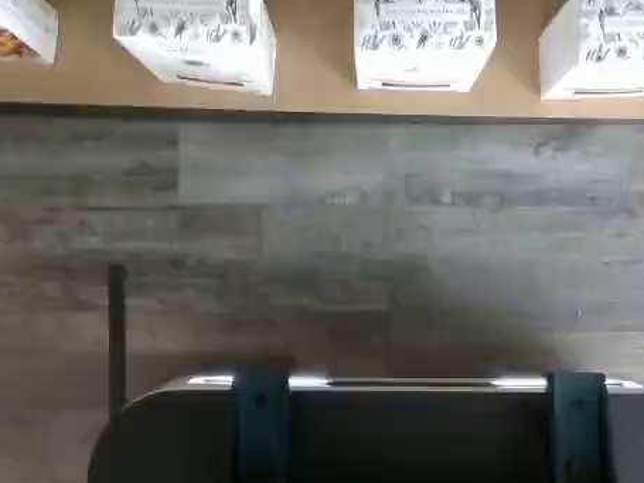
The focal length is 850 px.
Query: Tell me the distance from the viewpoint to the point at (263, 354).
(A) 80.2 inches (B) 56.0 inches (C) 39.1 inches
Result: C
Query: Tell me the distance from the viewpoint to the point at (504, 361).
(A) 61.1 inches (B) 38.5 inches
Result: B
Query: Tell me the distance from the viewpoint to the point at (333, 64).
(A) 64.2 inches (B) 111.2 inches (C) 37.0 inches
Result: C
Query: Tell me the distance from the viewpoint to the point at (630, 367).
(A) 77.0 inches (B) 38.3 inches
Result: B
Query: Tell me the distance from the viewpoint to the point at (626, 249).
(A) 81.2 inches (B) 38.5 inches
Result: B
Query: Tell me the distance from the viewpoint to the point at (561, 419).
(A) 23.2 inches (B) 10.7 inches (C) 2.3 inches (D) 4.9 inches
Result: A
